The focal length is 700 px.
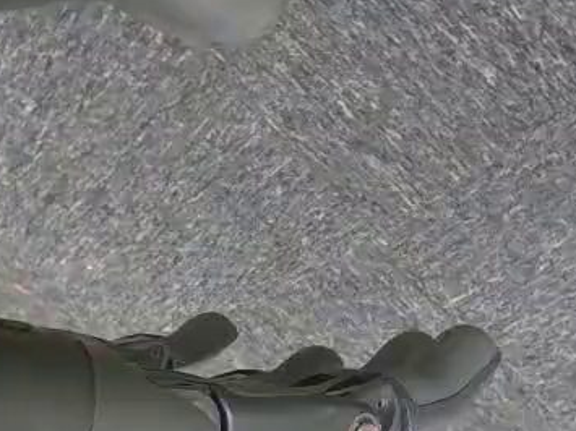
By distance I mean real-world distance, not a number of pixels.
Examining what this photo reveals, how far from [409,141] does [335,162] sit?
8.6 centimetres

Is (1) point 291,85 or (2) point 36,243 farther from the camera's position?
(2) point 36,243

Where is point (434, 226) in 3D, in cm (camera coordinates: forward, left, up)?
(78.3, -16.3, -1.2)

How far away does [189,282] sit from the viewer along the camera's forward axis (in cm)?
93.0

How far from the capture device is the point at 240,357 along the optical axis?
0.99 m

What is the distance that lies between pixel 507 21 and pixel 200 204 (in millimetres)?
407

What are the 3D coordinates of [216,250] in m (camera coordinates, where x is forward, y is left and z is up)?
(0.887, 0.089, -0.045)

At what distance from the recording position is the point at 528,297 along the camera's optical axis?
800 millimetres

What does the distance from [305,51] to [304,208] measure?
18.8 centimetres

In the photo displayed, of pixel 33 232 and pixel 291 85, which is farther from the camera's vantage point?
pixel 33 232

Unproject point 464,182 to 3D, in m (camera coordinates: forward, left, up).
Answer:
(0.742, -0.187, 0.035)

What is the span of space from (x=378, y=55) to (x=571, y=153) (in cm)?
21.4

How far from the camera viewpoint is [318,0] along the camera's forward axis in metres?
0.68

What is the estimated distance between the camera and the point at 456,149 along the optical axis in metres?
0.72

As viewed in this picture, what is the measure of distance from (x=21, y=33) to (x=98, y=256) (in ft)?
1.00

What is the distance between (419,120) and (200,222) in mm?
304

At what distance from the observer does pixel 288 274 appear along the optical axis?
877 millimetres

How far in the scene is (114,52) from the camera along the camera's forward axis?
773 mm

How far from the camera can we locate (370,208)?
0.79 meters

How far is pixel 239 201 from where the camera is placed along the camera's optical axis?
0.84m
